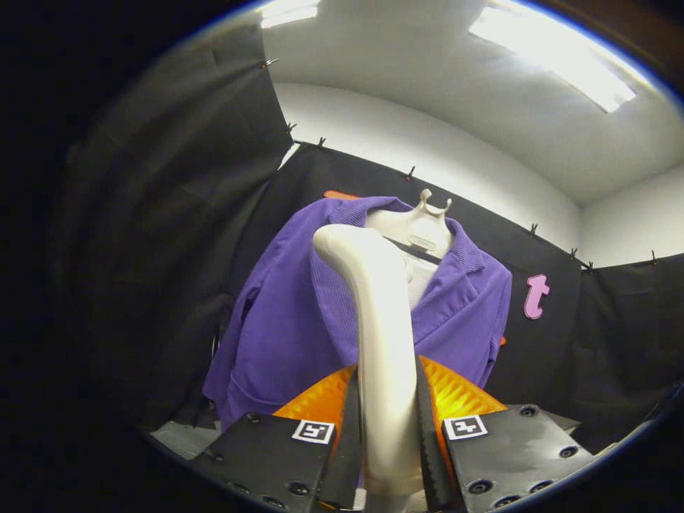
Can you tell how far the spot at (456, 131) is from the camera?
Approx. 201.6 cm

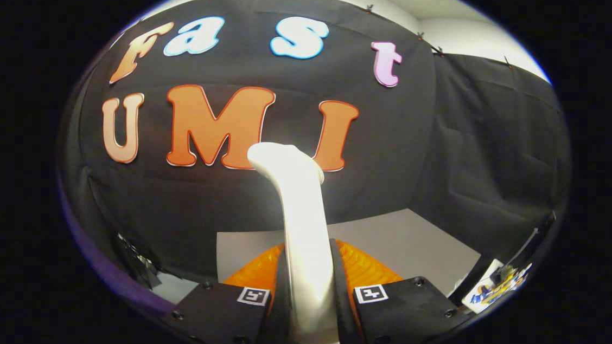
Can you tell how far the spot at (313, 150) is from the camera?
Approx. 61.3 cm

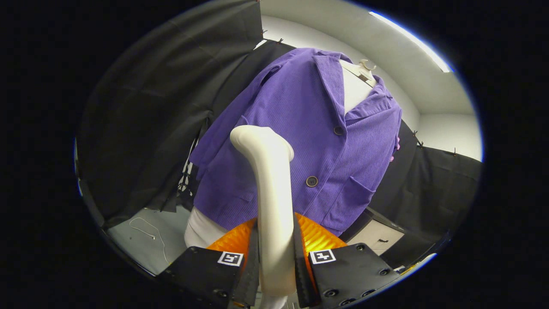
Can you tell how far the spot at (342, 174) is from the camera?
Approx. 26.1 cm

